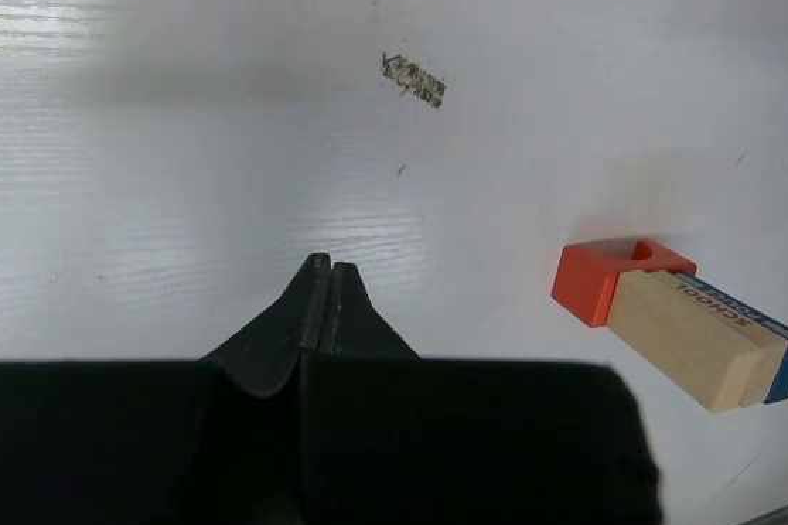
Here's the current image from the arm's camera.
After rotating the frame by 180°, which direction from the pale wood block near x=703, y=355, left or right, would you look to find the small grey scuff near x=405, y=72?
right

Which way does the pale wood block near x=703, y=355 slide in the picture if it's pulled toward the small grey scuff near x=405, y=72, right or left?
left

